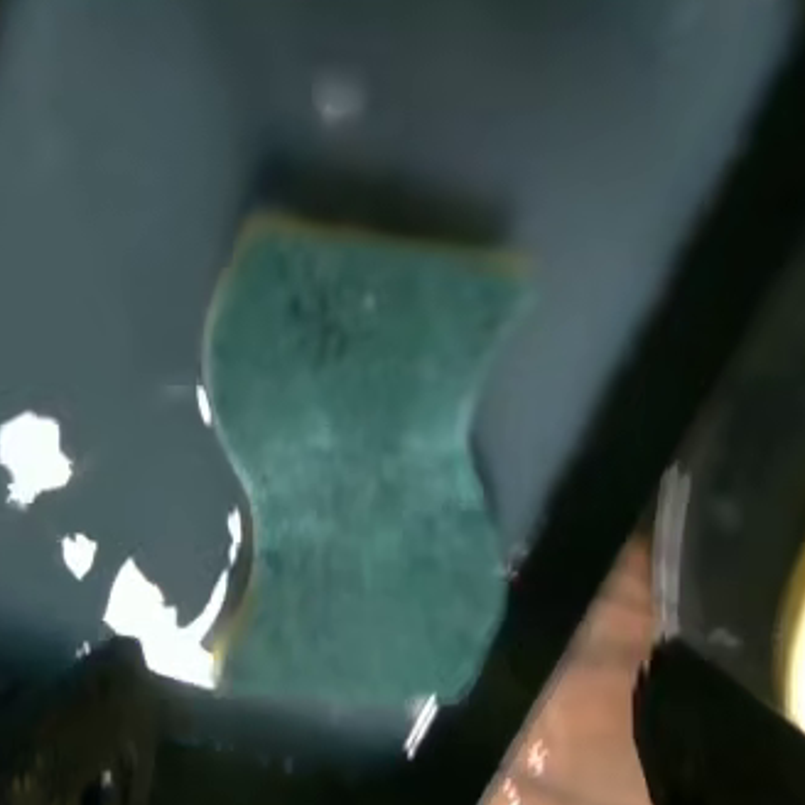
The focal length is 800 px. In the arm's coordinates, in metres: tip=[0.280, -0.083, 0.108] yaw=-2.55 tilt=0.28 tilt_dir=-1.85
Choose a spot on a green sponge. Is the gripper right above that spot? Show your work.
Green sponge: at (359, 320)
Going straight down, the gripper lands at: (308, 434)
Error right in the image ~ 0.012 m
Error up in the image ~ 0.027 m
Image right, in the arm's axes = (cos(yaw), sin(yaw)) = (cos(-2.55), sin(-2.55)) = (-0.830, -0.558)
Image up, in the arm's axes = (-sin(yaw), cos(yaw)) = (0.558, -0.830)
Move = error right * image right + error up * image up = 0.012 * (-0.830, -0.558) + 0.027 * (0.558, -0.830) = (0.005, -0.029) m
Target = tip + move = (0.280, -0.083) + (0.005, -0.029) = (0.285, -0.112) m
Distance to move = sqrt(0.005**2 + (-0.029)**2) = 0.029 m
Lined up (within 0.02 m)? 0.029 >= 0.02, so no
